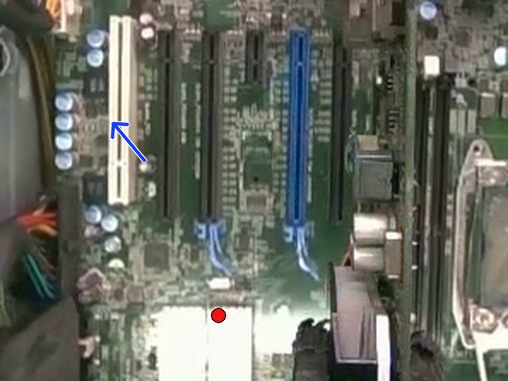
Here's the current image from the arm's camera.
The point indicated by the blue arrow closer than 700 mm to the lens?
Yes.
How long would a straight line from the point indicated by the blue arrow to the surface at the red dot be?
I get 103 mm.
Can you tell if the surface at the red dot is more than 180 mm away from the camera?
Yes.
